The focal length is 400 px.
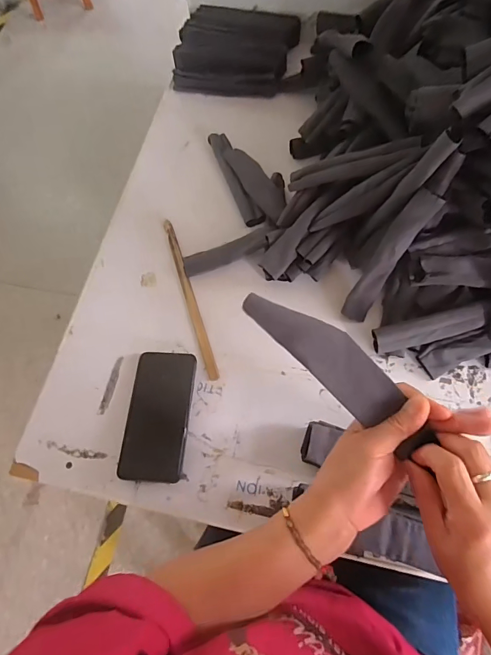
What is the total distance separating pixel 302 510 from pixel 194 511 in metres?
0.207

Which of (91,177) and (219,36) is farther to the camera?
(91,177)

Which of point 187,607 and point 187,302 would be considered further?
point 187,302

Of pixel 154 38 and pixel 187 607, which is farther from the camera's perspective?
pixel 154 38

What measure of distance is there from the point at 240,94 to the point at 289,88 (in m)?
0.090

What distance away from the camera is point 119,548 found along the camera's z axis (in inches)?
46.57

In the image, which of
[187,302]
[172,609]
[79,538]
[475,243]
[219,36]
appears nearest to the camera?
[172,609]

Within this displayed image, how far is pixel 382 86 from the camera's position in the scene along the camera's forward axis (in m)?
0.568

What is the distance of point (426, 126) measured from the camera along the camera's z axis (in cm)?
47.1

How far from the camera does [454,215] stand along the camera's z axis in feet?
1.592

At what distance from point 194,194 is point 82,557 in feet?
3.630

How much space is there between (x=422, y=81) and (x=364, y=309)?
28.9 centimetres

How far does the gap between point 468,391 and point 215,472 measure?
0.348 meters

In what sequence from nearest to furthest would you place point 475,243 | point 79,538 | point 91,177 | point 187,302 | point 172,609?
point 172,609, point 475,243, point 187,302, point 79,538, point 91,177

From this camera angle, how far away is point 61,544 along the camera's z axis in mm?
1197

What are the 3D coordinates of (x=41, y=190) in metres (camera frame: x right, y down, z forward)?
(-0.872, -0.584, 1.770)

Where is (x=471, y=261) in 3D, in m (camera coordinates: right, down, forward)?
(0.277, -0.080, 0.482)

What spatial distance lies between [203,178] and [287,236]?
19.9 centimetres

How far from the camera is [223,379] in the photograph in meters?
0.542

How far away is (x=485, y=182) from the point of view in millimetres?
451

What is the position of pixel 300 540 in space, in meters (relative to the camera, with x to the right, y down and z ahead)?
(0.045, 0.171, 0.315)

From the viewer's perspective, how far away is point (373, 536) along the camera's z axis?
43.2 cm

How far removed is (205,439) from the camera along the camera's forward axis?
0.513 m
